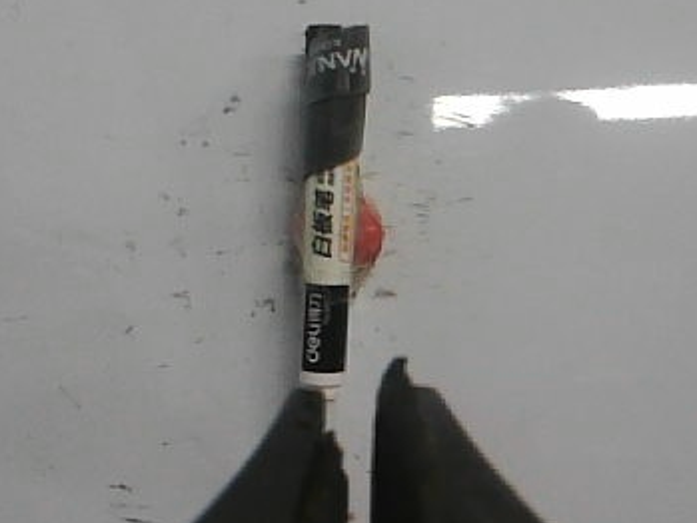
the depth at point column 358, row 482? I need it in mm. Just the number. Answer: 342
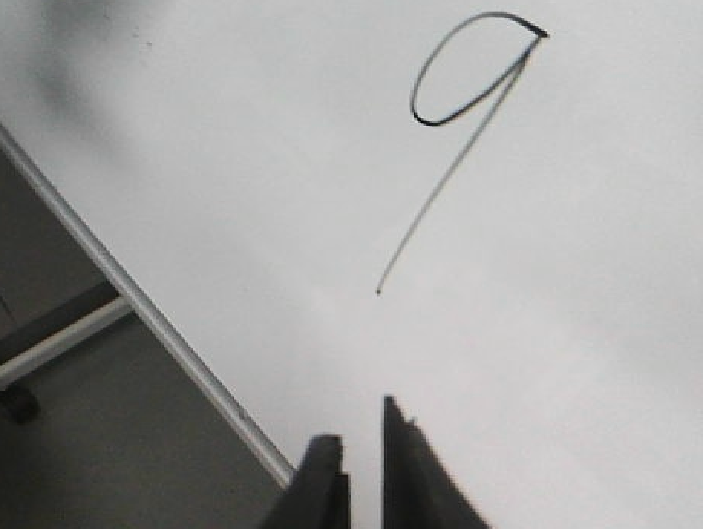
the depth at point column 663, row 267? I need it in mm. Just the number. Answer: 312
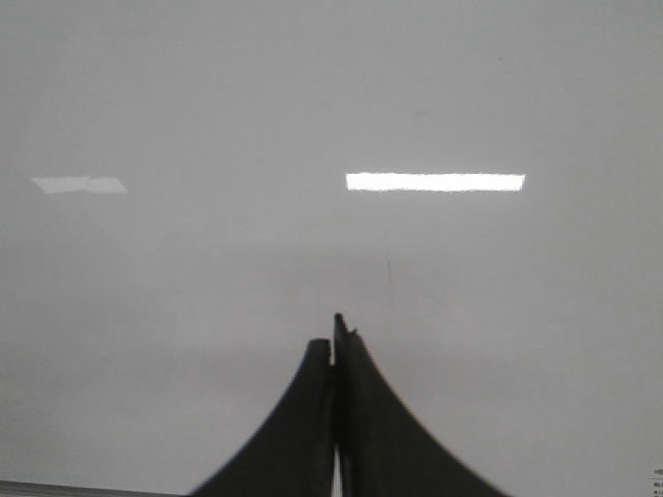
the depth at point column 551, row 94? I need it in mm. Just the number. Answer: 304
